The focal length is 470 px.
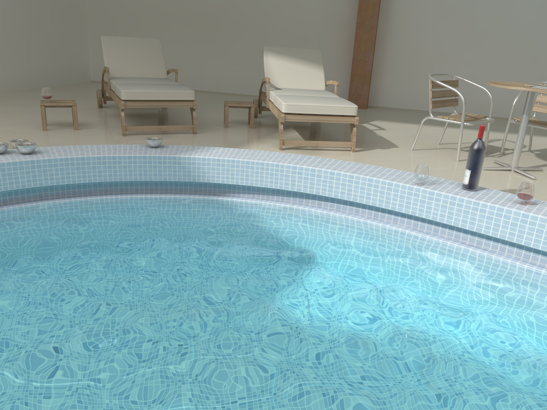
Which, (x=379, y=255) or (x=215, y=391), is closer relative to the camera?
(x=215, y=391)

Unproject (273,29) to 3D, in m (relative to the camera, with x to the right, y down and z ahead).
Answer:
(0.00, -2.80, 7.55)

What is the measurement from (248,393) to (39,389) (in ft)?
2.46

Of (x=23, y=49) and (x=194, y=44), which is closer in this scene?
(x=23, y=49)

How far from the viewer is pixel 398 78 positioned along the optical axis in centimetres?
732

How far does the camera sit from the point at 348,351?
6.62ft

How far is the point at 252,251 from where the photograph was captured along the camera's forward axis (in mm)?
2887

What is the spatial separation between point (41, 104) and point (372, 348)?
386 cm

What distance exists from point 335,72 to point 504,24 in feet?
8.12

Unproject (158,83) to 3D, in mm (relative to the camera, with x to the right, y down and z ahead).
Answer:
(-1239, -1308, 5097)

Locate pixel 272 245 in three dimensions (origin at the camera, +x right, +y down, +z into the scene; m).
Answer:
(-0.01, 0.26, 2.98)

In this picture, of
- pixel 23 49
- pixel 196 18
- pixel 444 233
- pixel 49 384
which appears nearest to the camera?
pixel 49 384

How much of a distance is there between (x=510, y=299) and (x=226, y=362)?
1577 millimetres

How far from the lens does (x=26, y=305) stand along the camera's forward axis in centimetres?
220

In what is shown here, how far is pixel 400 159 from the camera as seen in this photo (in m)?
4.26

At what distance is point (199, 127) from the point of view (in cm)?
515

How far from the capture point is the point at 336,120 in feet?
14.2

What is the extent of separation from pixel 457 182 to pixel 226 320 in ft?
6.70

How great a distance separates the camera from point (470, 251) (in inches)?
121

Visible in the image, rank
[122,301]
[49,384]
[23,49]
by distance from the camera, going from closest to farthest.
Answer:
[49,384], [122,301], [23,49]

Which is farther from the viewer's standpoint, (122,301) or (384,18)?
(384,18)

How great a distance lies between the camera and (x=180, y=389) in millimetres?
1742

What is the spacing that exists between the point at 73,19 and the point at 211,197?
19.3 ft
